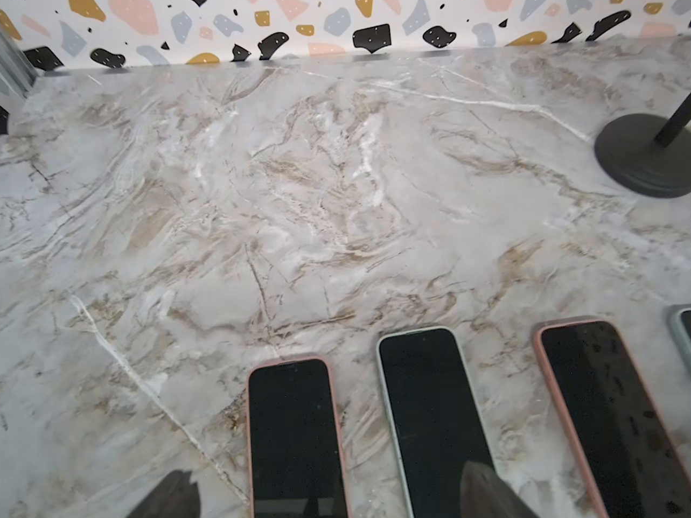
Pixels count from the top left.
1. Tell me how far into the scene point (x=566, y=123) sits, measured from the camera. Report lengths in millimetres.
About 472 mm.
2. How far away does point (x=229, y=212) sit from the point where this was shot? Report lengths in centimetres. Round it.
About 40 cm.
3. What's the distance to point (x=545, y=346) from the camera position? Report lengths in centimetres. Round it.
About 32 cm.
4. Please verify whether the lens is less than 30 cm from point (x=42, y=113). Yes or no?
No.
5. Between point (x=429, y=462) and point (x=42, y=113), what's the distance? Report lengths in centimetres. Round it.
About 60 cm.
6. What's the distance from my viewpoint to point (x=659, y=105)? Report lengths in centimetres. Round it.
About 49 cm.
